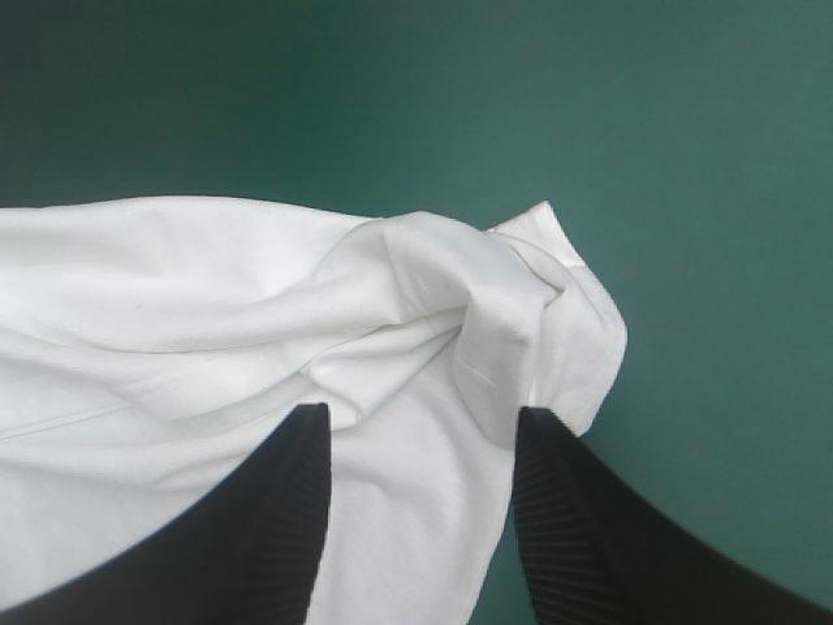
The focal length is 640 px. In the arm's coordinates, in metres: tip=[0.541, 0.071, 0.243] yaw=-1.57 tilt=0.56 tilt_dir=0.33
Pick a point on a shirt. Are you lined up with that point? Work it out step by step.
Shirt: at (521, 301)
Going straight down, the gripper lands at: (481, 420)
Error right in the picture ≈ 0.016 m
Error up in the picture ≈ 0.041 m
Picture right, in the arm's axes = (cos(yaw), sin(yaw)) = (cos(-1.57), sin(-1.57)) = (0.001, -1.000)
Picture up, in the arm's axes = (-sin(yaw), cos(yaw)) = (1.000, 0.001)
Move = error right × picture right + error up × picture up = 0.016 × (0.001, -1.000) + 0.041 × (1.000, 0.001) = (0.041, -0.016) m
Target = tip + move = (0.541, 0.071) + (0.041, -0.016) = (0.582, 0.055) m
Distance to move = √(0.041² + (-0.016)²) = 0.044 m
Lined up (within 0.02 m)? 0.044 ≥ 0.02, so no
